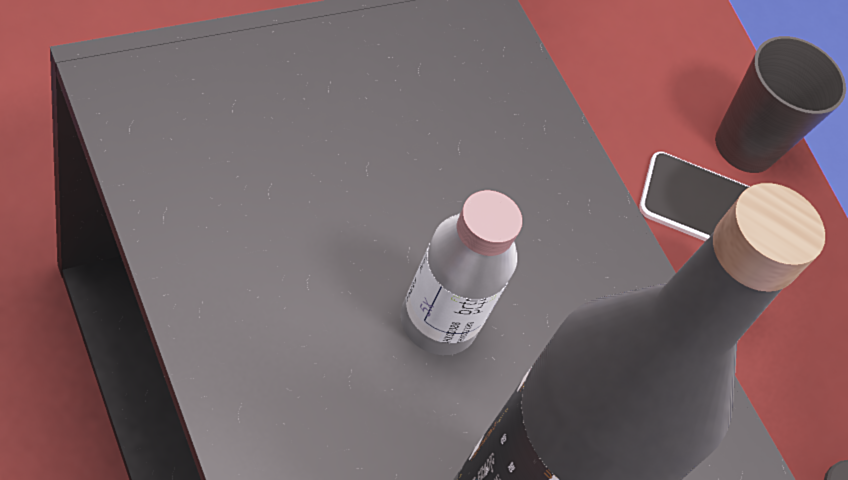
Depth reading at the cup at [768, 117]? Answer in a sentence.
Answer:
I'd say 1.075 m.
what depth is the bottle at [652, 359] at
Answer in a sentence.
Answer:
I'd estimate 0.431 m.
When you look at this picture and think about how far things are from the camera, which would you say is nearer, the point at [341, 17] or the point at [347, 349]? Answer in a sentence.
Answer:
The point at [347, 349] is the nearer one.
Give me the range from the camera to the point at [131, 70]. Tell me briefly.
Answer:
About 0.728 m.
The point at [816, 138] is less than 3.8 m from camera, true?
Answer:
Yes
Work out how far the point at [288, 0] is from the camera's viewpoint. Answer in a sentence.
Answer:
It's 1.130 m away.
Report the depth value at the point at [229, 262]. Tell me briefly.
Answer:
0.675 m, roughly.
